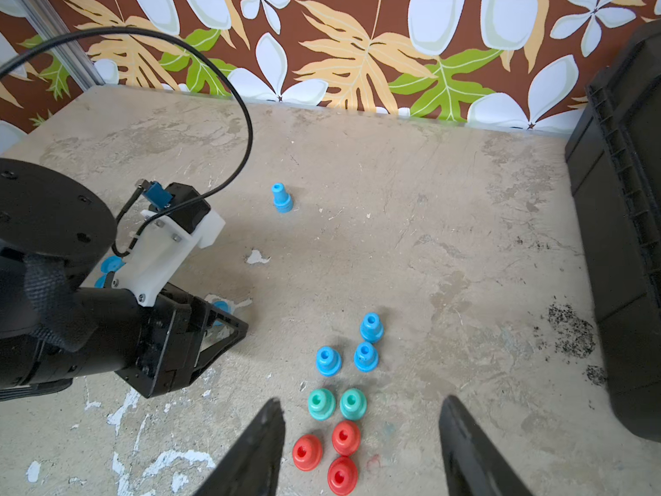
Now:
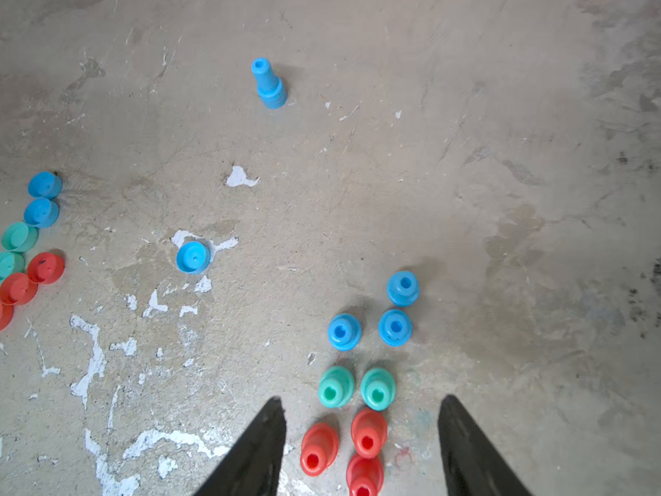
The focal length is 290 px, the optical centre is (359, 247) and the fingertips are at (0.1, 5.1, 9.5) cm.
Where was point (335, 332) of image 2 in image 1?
[321, 356]
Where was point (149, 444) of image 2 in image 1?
[166, 463]
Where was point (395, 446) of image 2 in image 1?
[367, 454]
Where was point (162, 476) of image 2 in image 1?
[174, 491]
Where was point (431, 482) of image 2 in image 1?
[396, 483]
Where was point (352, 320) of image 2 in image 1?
[334, 352]
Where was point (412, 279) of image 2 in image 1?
[376, 317]
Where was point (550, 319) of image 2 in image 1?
[479, 349]
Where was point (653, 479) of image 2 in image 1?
[568, 470]
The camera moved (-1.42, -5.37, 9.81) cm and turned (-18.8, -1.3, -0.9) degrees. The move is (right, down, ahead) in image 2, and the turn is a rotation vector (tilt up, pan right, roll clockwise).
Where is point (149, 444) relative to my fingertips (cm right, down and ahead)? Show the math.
In image 1: (166, 463)
Lens distortion: small
Without the rotation = (166, 463) rotated by (18.8, 1.3, 0.9) degrees = (202, 336)
Shift in y = 336 − 444 = -108 px
Pixels from centre = 336 − 247 = 89 px
Depth = (focal length × move down − pixels from centre × move ahead) ÷ shift = (290 × (-5.37) − 89 × 9.81) ÷ (-108) = (-1557.3 − 873.09) ÷ (-108) = -2430.39 ÷ (-108) = 22.5 cm
Right of the camera ≈ -16.4 cm
Down from the camera ≈ 14.3 cm
Offset = (right, down, depth) − fingertips = (-16.4, 14.3, 22.5) − (0.1, 5.1, 9.5) = (-16.5, 9.2, 13.0) cm
Between the fingers? no
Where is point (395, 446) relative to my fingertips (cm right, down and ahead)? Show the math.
In image 1: (367, 454)
Lens distortion: small
Without the rotation = (367, 454) rotated by (18.8, 1.3, 0.9) degrees = (370, 334)
Shift in y = 334 − 446 = -112 px
Pixels from centre = 334 − 247 = 87 px
Depth = (focal length × move down − pixels from centre × move ahead) ÷ shift = (290 × (-5.37) − 87 × 9.81) ÷ (-112) = (-1557.3 − 853.47) ÷ (-112) = -2410.77 ÷ (-112) = 21.5 cm
Right of the camera ≈ 2.7 cm
Down from the camera ≈ 13.8 cm
Offset = (right, down, depth) − fingertips = (2.7, 13.8, 21.5) − (0.1, 5.1, 9.5) = (2.6, 8.7, 12.0) cm
Between the fingers? no
